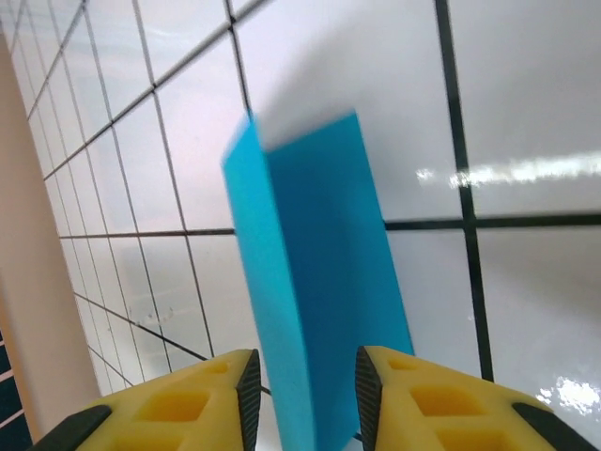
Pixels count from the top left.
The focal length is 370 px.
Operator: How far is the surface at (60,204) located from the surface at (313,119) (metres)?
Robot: Straight line: 0.568 metres.
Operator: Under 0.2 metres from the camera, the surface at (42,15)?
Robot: No.
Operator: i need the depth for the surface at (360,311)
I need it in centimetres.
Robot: 14.8 centimetres.
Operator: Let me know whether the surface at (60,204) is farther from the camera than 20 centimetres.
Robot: Yes.
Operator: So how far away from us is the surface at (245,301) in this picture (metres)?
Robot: Roughly 0.223 metres.
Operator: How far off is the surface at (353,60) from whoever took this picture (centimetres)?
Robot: 13.1 centimetres, roughly.
